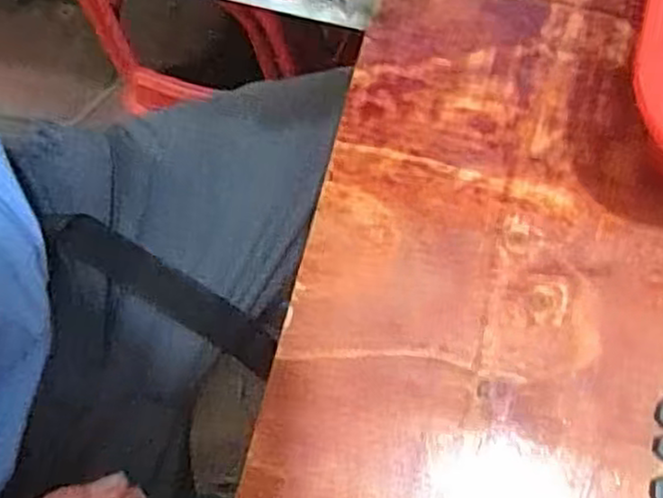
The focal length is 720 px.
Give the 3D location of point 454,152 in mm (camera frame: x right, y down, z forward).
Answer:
(69, -52, 389)

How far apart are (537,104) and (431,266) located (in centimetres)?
11.1

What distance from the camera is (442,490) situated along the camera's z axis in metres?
0.340

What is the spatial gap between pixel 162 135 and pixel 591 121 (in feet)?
0.993

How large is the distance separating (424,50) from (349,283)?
0.461 feet

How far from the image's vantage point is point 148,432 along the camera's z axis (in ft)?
1.593

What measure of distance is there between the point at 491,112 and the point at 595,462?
7.68 inches

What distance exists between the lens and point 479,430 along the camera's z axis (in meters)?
0.346

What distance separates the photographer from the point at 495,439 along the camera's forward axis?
344mm

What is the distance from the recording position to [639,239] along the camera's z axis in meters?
0.364

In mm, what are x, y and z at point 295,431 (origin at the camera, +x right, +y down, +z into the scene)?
(-16, 91, 355)

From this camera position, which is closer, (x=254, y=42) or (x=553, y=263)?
(x=553, y=263)

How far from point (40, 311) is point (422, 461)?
224 mm

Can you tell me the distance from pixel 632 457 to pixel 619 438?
11 mm

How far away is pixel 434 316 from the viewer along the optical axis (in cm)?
36.5

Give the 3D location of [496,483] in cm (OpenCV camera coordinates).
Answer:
(8.2, 11.5, 33.8)

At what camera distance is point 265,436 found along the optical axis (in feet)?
1.170

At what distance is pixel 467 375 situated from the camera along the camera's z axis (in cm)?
35.5

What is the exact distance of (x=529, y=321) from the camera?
35.9 cm
